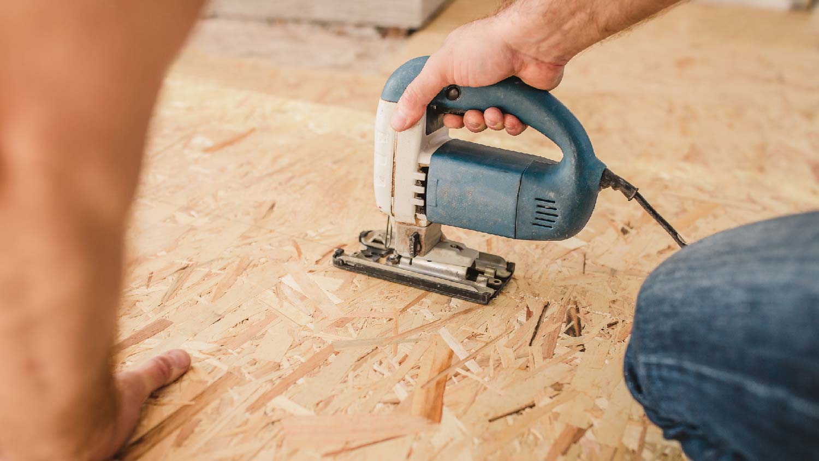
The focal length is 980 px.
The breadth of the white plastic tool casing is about 48mm.
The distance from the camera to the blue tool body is 841mm.
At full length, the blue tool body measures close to 206mm.
